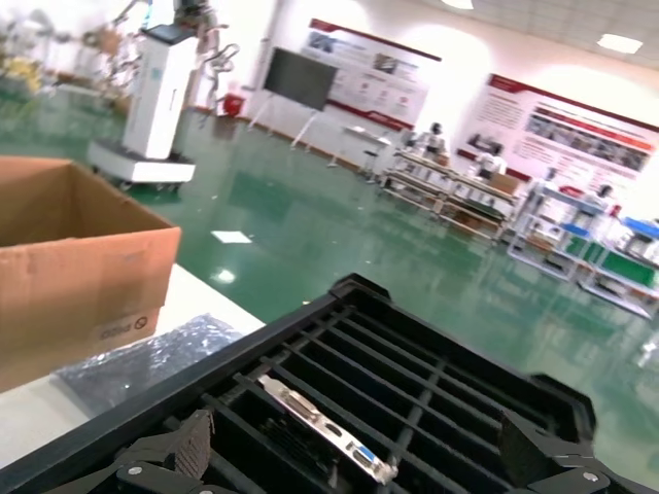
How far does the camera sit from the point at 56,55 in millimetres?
4751

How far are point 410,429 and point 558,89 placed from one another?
6.630m

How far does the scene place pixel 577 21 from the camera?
16.390ft

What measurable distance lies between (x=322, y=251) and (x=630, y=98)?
16.647 feet

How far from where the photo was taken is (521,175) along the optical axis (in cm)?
594.7

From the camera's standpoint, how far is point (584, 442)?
15.70 inches

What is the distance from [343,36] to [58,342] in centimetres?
720.7

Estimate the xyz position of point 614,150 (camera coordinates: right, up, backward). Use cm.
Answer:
(388.5, 136.1, -548.7)

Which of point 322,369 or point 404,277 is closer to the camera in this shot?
point 322,369

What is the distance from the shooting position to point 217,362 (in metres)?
0.327

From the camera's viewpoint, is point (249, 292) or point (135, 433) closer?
point (135, 433)

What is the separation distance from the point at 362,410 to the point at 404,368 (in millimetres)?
89

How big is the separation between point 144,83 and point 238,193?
4.281ft

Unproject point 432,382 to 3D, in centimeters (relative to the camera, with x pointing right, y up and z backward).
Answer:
(11.3, -14.9, -45.0)

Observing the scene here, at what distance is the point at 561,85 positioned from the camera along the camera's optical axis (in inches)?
222.18

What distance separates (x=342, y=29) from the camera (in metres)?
6.615

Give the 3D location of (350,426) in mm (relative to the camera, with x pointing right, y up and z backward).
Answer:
(16, -154, -348)

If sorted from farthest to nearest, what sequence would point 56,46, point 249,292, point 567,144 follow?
point 567,144
point 56,46
point 249,292

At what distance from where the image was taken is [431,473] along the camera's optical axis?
1.071 feet

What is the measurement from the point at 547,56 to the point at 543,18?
1.991 feet

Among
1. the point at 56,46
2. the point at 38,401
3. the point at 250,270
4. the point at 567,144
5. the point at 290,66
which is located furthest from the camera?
the point at 290,66

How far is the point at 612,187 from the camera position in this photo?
219.02 inches

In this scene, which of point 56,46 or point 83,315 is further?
point 56,46
